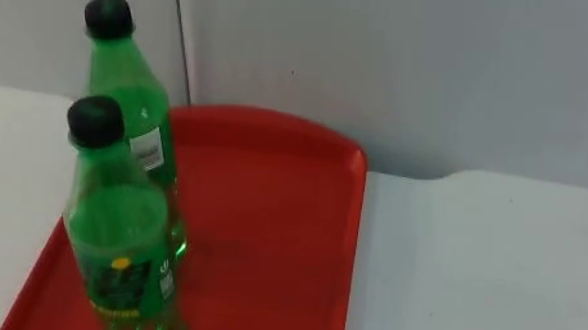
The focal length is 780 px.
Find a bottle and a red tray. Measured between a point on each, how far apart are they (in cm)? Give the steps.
Bottle: pixel (117, 209), depth: about 45.3 cm
Red tray: pixel (271, 184), depth: about 72.2 cm
Difference across the image: about 8.8 cm
Depth difference = 72.2 - 45.3 = 26.9 cm
Total distance = sqrt(difference across the image^2 + depth difference^2) = sqrt(8.8^2 + 26.9^2) = 28.3 cm
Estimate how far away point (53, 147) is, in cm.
77.0
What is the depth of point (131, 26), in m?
0.512
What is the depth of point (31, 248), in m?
0.672
